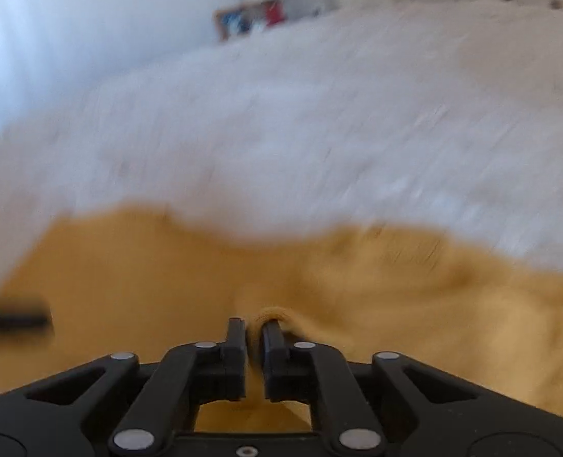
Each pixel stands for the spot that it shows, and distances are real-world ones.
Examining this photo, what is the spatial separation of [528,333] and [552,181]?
201 mm

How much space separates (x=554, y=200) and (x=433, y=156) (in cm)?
12.9

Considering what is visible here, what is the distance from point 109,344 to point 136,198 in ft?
0.608

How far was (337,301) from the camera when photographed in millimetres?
222

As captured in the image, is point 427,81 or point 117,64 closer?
point 427,81

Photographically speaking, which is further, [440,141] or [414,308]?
[440,141]

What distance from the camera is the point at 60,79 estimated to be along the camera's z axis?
1.233 metres

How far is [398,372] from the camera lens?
81 mm

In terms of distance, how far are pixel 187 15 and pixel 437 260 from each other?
5.397 ft

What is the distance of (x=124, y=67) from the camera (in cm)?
138.9

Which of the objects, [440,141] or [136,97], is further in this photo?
[136,97]

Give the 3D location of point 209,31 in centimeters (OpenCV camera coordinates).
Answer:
(-31.2, -90.6, 156.7)

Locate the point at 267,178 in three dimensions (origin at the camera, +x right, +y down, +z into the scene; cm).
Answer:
(-1.3, -4.8, 36.0)

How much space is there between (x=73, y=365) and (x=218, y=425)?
0.355 ft

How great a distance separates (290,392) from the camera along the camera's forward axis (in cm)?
9.6

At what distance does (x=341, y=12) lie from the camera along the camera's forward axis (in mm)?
1062

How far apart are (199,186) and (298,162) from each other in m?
0.101

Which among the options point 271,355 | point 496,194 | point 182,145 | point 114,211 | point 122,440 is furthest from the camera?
point 182,145

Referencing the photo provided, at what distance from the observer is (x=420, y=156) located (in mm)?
362

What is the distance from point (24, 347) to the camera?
0.219 metres

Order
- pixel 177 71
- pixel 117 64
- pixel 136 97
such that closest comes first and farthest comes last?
pixel 136 97 < pixel 177 71 < pixel 117 64

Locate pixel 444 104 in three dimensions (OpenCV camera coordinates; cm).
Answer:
(22.2, -16.8, 46.7)

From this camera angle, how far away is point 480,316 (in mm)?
197
